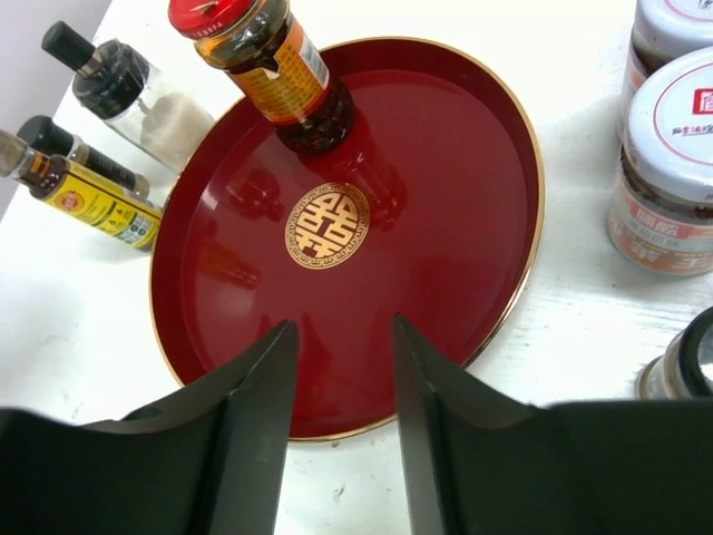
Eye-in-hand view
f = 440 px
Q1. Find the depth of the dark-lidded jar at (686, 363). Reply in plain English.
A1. It's roughly 128 millimetres from the lens.

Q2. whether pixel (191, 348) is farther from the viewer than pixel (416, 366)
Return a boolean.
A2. True

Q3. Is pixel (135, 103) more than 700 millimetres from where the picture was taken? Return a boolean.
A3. False

